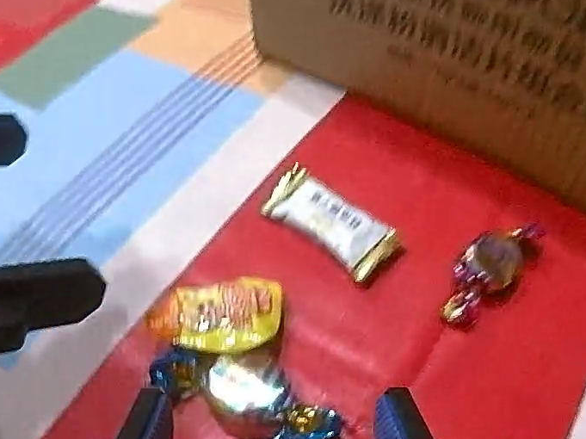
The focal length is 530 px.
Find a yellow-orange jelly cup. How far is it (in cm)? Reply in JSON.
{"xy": [223, 315], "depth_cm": 17.3}
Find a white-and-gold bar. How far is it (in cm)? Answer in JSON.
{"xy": [335, 225], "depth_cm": 20.2}
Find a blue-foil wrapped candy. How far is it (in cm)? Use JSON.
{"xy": [253, 397], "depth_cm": 16.0}
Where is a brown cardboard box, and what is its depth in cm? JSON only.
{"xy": [507, 9], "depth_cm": 16.6}
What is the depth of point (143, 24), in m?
0.317
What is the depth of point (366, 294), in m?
0.195
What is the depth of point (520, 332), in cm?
18.1
